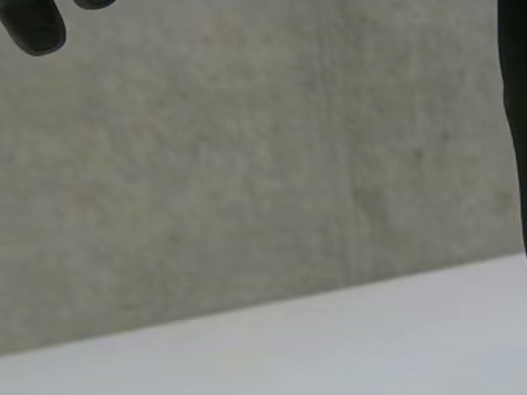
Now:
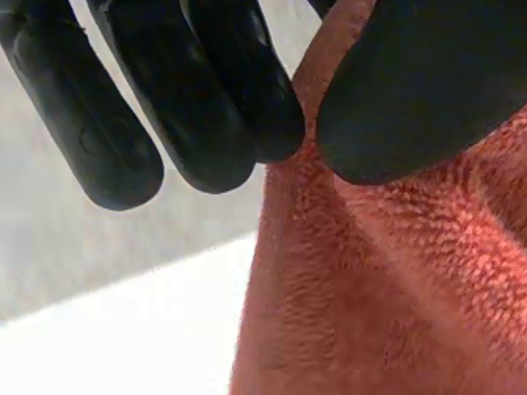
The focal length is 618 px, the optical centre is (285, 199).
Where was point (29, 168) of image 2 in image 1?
[37, 209]
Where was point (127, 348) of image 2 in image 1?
out of view
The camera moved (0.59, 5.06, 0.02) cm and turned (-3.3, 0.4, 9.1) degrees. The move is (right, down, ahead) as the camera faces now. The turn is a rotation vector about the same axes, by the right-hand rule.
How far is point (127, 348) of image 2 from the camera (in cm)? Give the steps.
Same point in image 1: out of view, so can't triangulate
Depth by eye ≈ 53.3 cm
